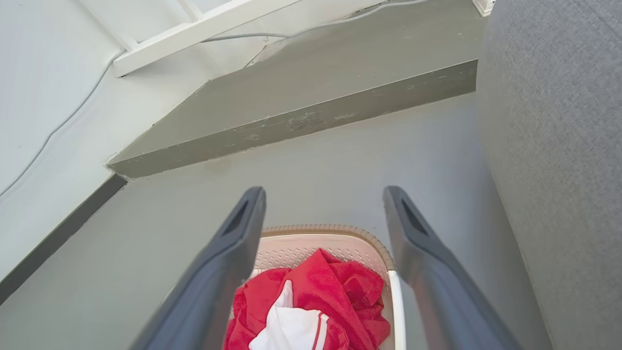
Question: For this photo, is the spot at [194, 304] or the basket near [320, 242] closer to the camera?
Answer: the spot at [194, 304]

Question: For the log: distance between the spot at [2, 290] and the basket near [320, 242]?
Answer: 95.7 cm

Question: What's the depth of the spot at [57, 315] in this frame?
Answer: 65.2 cm

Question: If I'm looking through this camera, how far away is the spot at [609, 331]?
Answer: 15.3 cm

